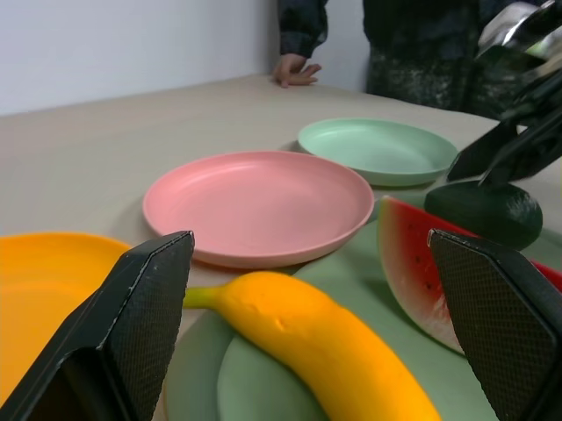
<question>How far into the scene is the spot at x=559, y=267, counting from the camera? Tell me briefly.</question>
<answer>Around 24 centimeters.</answer>
<question>How far is the spot at x=273, y=167 located from the spot at x=311, y=169? Tell me briefly.</question>
<answer>Estimated: 4 centimeters.</answer>
<question>What's the depth to the spot at x=311, y=169? Answer in a sentence.</question>
<answer>It's about 37 centimeters away.</answer>
<question>checking depth order, the spot at x=501, y=399 or the spot at x=557, y=139 nearer the camera? Answer in a sentence.</question>
<answer>The spot at x=501, y=399 is closest.</answer>
<question>i need the depth for the spot at x=158, y=310
Tell me briefly.</question>
<answer>Close to 7 centimeters.</answer>
<question>Can you tell how far the spot at x=304, y=84 is from the camera? Tell me briefly.</question>
<answer>Roughly 89 centimeters from the viewpoint.</answer>
<question>I need to know if the spot at x=273, y=167 is closer than 80 centimeters to the camera.</question>
<answer>yes</answer>
<question>how far is the spot at x=501, y=399 from the spot at x=557, y=139 in real life
Tell me briefly.</question>
<answer>Estimated: 20 centimeters.</answer>
